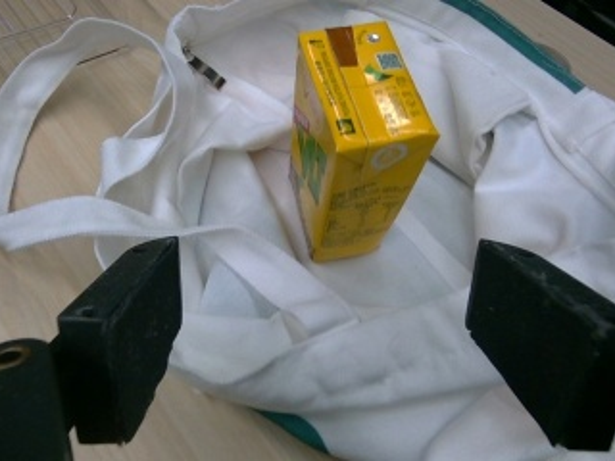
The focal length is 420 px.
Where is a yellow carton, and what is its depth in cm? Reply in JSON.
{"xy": [364, 133], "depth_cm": 15.1}
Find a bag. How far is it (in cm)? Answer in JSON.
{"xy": [327, 342], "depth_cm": 17.6}
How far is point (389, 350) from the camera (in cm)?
17.5
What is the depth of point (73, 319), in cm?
6.4
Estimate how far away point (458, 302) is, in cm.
17.6
